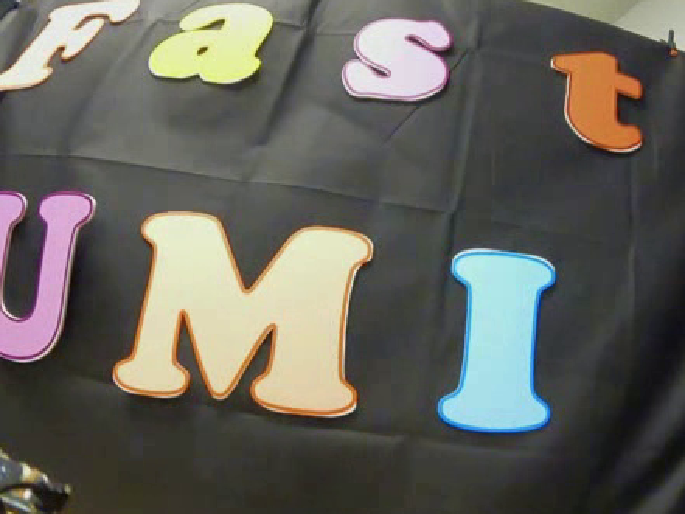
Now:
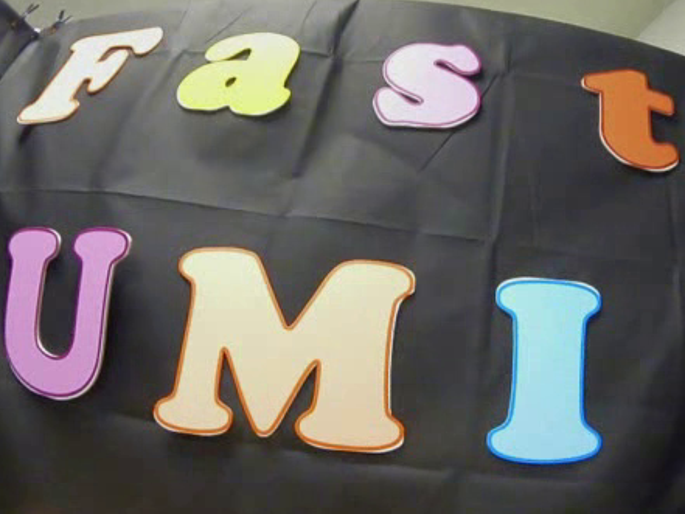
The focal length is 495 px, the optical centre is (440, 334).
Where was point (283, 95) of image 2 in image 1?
[253, 65]
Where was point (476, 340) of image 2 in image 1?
[430, 309]
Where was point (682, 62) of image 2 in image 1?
[655, 48]
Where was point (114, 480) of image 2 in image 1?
[72, 444]
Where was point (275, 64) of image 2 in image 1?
[248, 34]
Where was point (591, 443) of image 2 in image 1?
[540, 414]
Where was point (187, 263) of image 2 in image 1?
[149, 227]
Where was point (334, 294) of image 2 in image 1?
[293, 259]
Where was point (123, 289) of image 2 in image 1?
[86, 252]
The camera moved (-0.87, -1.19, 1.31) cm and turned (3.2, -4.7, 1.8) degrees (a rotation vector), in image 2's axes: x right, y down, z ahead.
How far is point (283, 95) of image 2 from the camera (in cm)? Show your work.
Same point in image 1: (253, 65)
Lens distortion: too large to triangulate
Estimated depth ≈ 75.2 cm
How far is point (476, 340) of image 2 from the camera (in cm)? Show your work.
Same point in image 1: (430, 309)
Lens distortion: small
With the camera's turn undone = (430, 309) rotated by (-3.2, 4.7, -1.8) degrees = (470, 336)
Shift in x = 470 − 476 = -6 px, too small to triangulate
Estimated depth ≈ 70.1 cm
